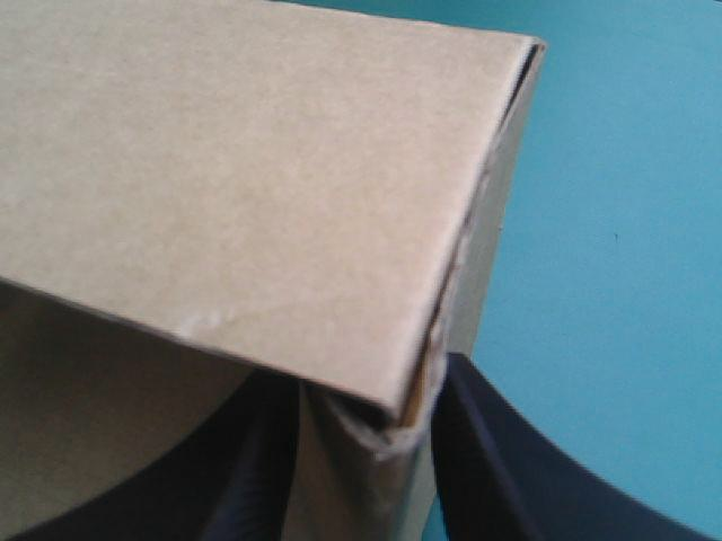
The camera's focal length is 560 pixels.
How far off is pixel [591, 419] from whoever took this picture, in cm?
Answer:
Around 25.9 centimetres.
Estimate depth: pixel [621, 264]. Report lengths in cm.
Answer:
Around 29.7 centimetres.
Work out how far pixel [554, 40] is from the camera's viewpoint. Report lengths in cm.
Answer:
I'd say 38.9 centimetres.
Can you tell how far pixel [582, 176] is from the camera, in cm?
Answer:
That's 32.8 centimetres.
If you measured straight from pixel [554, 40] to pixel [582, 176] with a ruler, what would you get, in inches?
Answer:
approx 4.7 inches
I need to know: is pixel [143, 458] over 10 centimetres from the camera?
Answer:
yes
